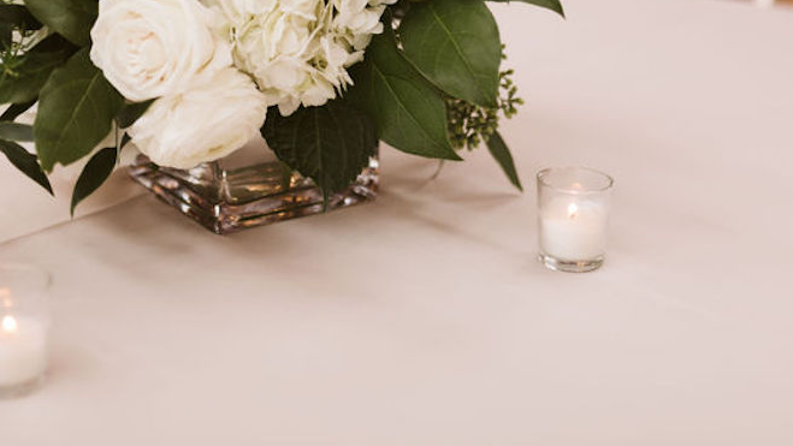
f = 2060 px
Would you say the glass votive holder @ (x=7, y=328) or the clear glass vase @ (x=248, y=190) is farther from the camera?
The clear glass vase.

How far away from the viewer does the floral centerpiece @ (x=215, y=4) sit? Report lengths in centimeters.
About 113.5 centimeters.

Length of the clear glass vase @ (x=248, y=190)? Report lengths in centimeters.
About 14.3 centimeters.

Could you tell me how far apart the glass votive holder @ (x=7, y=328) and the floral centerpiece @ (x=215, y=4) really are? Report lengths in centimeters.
About 22.0 centimeters.

